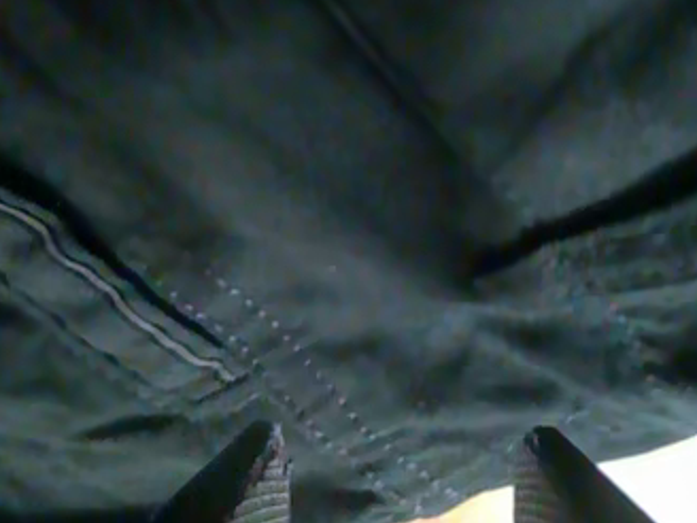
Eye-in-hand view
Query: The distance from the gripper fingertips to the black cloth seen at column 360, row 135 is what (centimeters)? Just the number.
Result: 6
